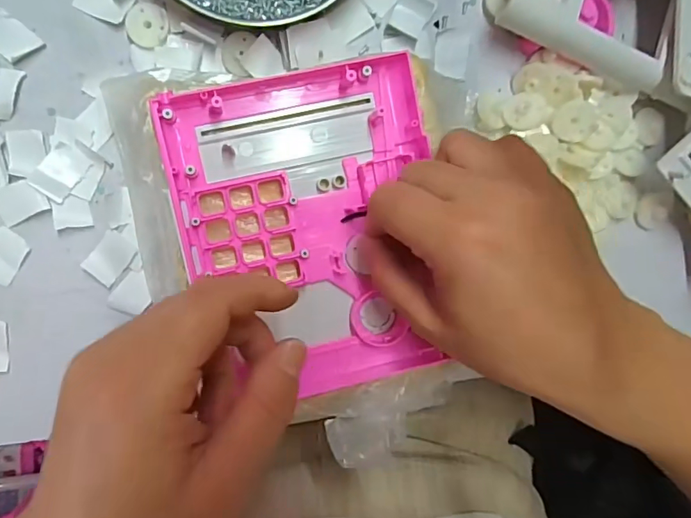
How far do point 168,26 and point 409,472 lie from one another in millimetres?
332

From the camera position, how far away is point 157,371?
0.475ft

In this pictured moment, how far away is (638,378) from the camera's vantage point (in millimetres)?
201

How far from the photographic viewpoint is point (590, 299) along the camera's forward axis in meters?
0.194

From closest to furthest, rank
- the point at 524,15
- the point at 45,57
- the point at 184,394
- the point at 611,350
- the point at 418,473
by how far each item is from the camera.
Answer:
the point at 184,394 < the point at 611,350 < the point at 45,57 < the point at 524,15 < the point at 418,473

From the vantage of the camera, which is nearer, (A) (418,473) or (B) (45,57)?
(B) (45,57)

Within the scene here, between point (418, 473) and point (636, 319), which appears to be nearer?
point (636, 319)

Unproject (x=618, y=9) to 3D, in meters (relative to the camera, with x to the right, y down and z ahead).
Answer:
(0.170, -0.157, 0.313)

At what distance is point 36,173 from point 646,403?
309 mm

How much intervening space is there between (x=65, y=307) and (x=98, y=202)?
6.2 cm

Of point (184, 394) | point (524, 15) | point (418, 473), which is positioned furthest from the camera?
point (418, 473)

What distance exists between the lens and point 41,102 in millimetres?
241

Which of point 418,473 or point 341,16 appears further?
point 418,473

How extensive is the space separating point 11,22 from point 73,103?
0.166ft

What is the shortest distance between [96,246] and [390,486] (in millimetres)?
255

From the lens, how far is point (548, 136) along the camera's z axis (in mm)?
289

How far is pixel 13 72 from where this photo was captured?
0.766ft

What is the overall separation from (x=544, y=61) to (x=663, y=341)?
0.173 metres

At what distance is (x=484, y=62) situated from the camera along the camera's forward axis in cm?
29.4

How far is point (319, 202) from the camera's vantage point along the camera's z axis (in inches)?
9.91

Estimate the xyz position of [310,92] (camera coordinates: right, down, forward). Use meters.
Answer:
(-0.019, -0.087, 0.243)

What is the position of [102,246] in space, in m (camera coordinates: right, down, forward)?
(-0.139, -0.007, 0.254)

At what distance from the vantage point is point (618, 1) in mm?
312
